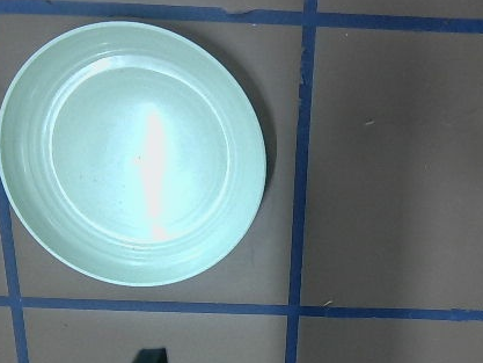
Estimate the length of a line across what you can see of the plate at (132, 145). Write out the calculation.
Real span ≈ 19.9 cm
Edges: (130, 22), (130, 284)
Apparent span = 284 - 22 = 262 px
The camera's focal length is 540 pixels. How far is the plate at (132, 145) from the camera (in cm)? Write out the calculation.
Distance from the camera = focal length × real span / apparent span = 540 × 19.9 / 262 = 41.0 cm
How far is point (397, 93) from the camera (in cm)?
41.4
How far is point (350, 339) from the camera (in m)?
0.482
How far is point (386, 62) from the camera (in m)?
0.407
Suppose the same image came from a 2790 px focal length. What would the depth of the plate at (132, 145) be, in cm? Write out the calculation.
Distance from the camera = focal length × real span / apparent span = 2790 × 19.9 / 262 = 211.9 cm
